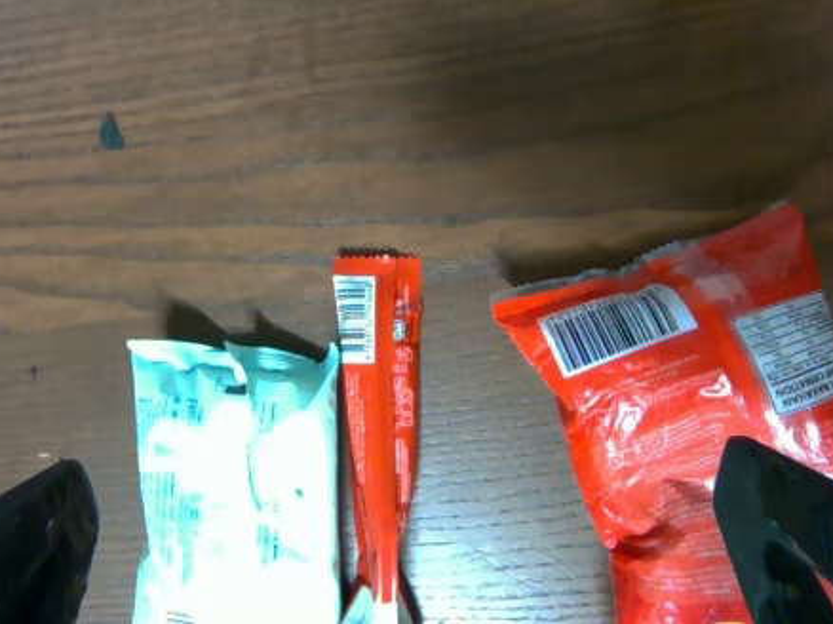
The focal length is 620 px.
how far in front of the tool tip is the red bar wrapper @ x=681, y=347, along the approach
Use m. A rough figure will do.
0.09 meters
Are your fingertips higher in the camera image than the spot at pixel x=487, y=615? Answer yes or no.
Yes
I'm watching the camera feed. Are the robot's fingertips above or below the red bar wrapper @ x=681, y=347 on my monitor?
Below
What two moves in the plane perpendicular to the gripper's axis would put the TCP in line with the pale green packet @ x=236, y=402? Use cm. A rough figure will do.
5 centimeters to the left, 6 centimeters down
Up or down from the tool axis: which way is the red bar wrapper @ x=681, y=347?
Down
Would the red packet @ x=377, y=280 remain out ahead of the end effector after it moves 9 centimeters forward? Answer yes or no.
Yes
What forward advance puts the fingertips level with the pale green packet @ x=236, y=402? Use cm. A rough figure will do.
11 centimeters
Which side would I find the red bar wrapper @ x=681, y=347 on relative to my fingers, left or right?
Right
